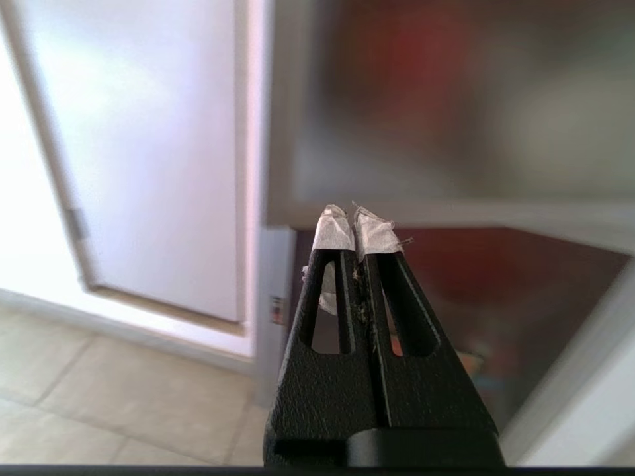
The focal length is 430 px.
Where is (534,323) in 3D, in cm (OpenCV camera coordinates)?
(38.7, 15.3, 75.2)

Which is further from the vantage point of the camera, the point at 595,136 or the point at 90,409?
the point at 90,409

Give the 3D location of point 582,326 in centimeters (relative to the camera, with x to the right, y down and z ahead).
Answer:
(45.8, 15.4, 72.8)

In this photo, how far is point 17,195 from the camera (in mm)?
1195

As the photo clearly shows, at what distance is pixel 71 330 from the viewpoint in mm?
1480

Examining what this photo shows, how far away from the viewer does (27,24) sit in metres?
0.89

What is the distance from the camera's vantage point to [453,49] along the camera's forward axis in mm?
376

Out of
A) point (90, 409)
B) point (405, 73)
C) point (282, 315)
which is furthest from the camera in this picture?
point (90, 409)

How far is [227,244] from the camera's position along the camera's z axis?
1139 millimetres

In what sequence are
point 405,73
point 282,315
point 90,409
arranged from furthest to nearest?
point 90,409
point 282,315
point 405,73

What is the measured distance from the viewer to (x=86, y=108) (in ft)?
3.25

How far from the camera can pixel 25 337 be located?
144.3cm

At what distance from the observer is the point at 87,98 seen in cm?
97.1

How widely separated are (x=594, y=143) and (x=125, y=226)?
113.5cm

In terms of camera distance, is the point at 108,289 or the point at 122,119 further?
the point at 108,289

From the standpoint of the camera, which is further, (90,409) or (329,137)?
(90,409)

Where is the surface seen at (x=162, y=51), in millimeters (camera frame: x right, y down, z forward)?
(-318, -382, 858)

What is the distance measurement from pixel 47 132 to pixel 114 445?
2.856ft

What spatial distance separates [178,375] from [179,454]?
0.27 m

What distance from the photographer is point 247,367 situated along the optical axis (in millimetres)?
1395

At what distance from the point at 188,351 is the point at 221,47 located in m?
1.00

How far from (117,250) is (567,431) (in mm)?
1248

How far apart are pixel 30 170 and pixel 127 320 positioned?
57.3cm
